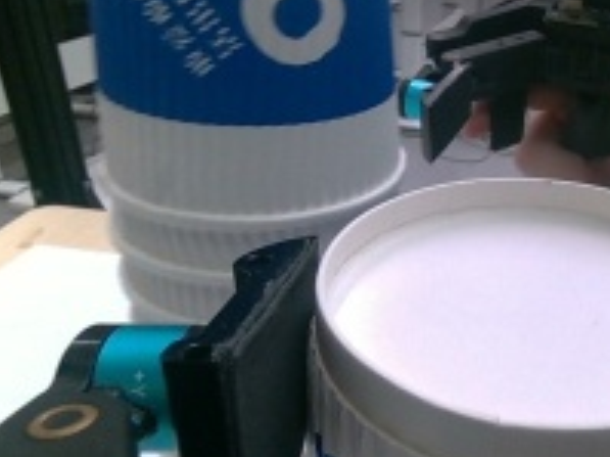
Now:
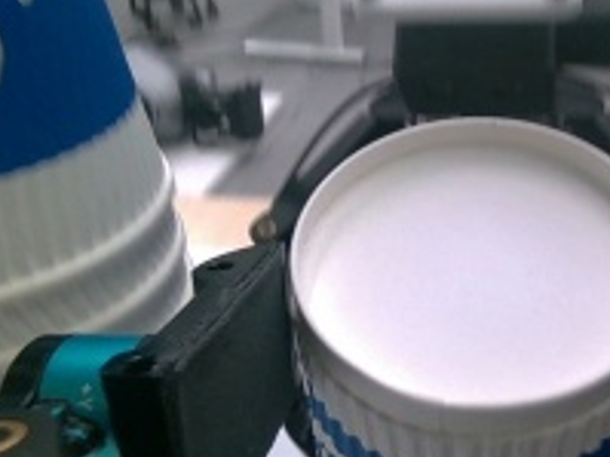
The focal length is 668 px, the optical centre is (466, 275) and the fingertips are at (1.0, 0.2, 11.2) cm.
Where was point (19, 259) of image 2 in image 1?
[283, 196]
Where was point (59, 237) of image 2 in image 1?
[314, 187]
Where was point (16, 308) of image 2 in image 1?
[275, 233]
